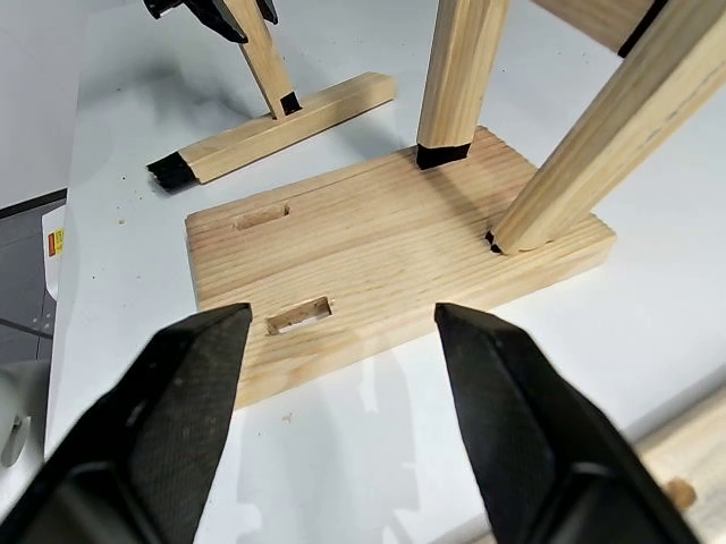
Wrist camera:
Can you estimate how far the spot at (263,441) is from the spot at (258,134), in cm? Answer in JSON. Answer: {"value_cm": 23.9}
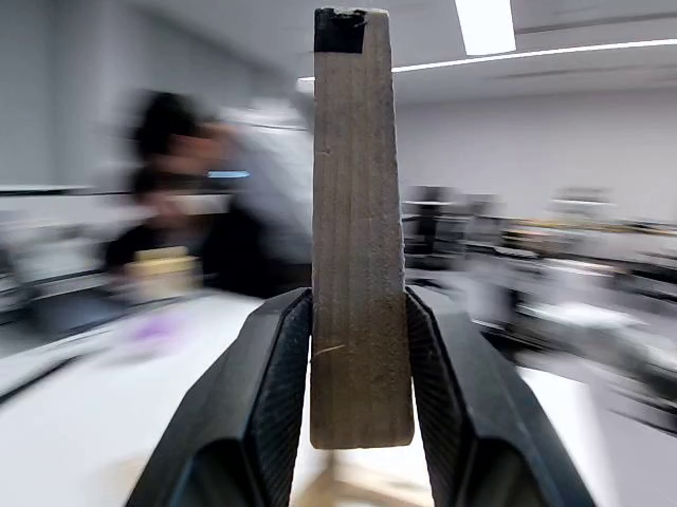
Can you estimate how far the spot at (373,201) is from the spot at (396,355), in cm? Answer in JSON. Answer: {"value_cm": 4.7}
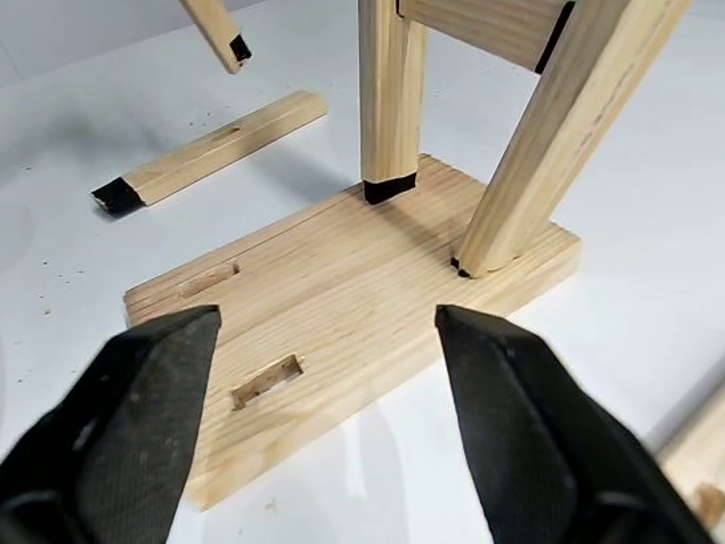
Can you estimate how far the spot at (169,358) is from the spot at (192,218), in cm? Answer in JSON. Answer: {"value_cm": 27.3}
